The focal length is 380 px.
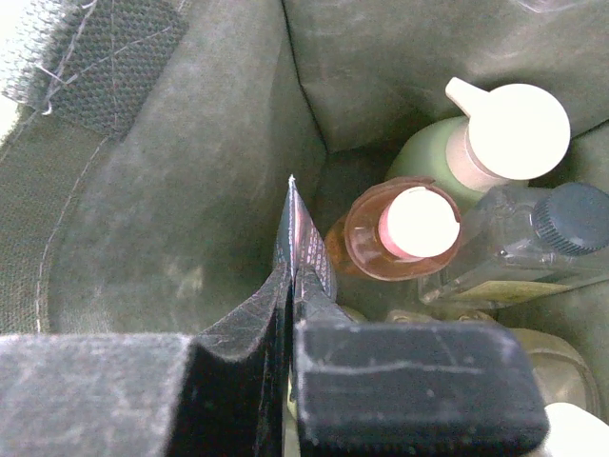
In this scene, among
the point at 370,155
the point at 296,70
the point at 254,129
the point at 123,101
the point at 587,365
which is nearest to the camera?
the point at 123,101

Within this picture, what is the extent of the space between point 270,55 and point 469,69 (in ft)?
0.319

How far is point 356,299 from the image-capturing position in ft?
1.113

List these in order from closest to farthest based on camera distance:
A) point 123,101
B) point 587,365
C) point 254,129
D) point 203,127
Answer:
point 123,101
point 203,127
point 254,129
point 587,365

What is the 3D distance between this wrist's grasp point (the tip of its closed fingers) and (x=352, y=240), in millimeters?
46

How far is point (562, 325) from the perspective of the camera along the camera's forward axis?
0.247 metres

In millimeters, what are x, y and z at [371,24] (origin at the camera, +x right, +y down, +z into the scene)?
(25, -85, 157)

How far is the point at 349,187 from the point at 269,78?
20.4 cm

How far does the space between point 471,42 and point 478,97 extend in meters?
0.030

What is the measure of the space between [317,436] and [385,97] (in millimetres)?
229

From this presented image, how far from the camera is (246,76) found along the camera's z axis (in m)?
0.147

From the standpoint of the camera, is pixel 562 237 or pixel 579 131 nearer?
pixel 562 237

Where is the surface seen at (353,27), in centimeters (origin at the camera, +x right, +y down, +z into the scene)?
(1.8, -8.6, 16.0)

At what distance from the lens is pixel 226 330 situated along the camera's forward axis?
0.081 m

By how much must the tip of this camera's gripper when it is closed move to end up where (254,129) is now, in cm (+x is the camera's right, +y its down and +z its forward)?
(-2.2, -6.0, 1.6)

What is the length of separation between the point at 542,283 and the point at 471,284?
0.040 metres

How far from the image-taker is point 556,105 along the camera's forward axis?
18.0 cm

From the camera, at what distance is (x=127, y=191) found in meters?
0.119

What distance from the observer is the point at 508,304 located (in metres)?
0.304

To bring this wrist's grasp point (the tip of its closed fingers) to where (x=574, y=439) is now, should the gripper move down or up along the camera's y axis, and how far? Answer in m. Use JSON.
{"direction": "down", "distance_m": 0.080}

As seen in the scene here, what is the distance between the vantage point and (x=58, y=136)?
0.096 m

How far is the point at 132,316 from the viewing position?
0.429ft

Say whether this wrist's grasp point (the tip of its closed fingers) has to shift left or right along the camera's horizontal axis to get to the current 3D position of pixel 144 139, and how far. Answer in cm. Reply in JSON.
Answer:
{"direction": "left", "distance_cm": 4.9}

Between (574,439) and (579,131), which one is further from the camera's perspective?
(579,131)

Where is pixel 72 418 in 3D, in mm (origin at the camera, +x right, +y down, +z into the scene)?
(-19, 15, 29)

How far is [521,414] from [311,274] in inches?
4.03
